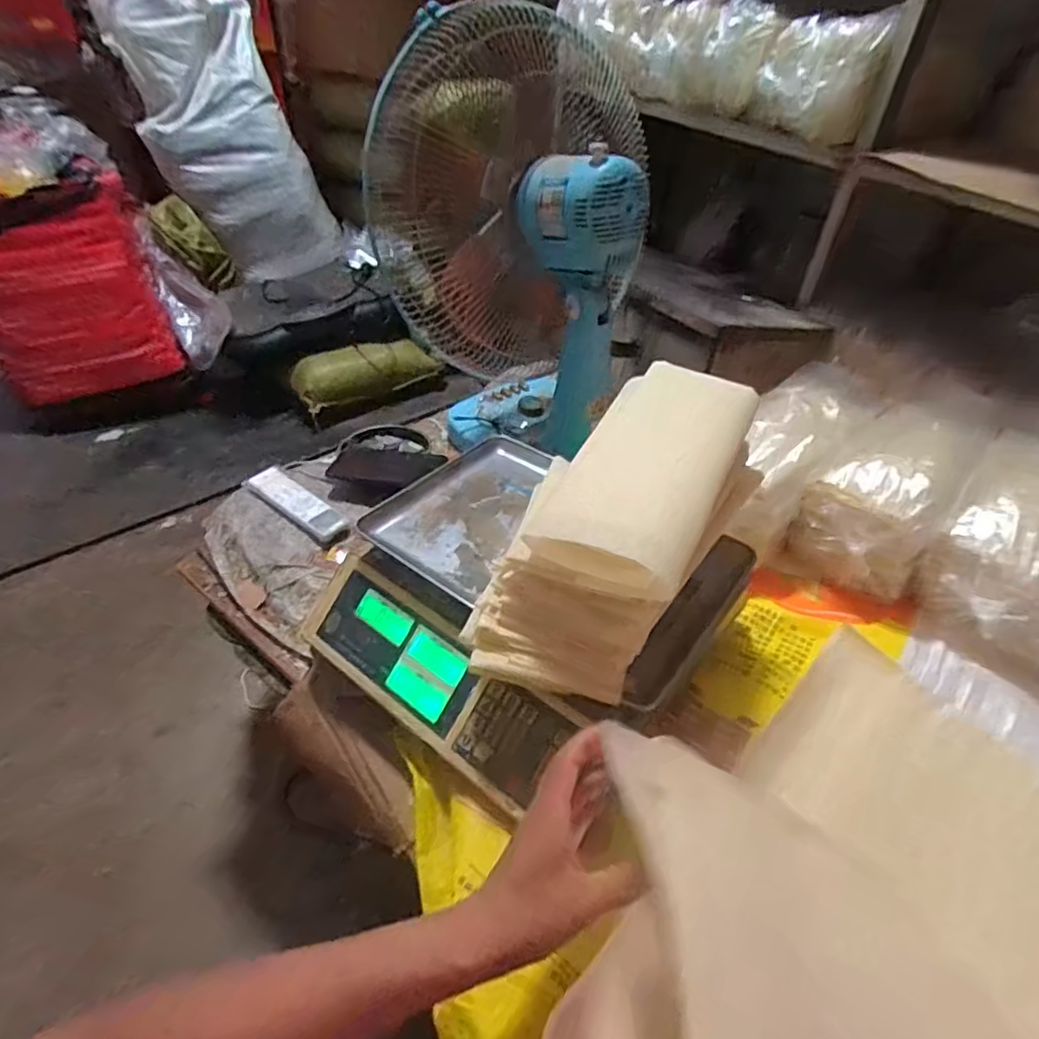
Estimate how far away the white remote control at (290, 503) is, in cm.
80.1
